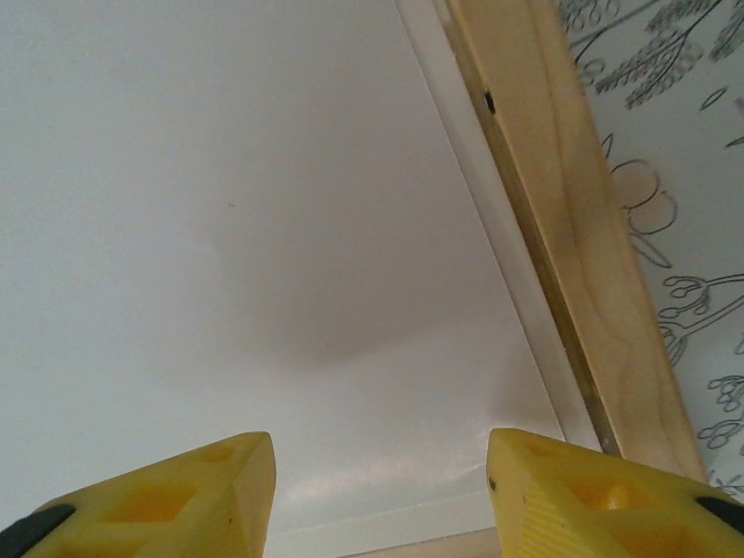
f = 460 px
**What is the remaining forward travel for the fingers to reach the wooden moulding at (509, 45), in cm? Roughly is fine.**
I'd say 3 centimetres.

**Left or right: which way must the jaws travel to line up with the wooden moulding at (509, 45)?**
right

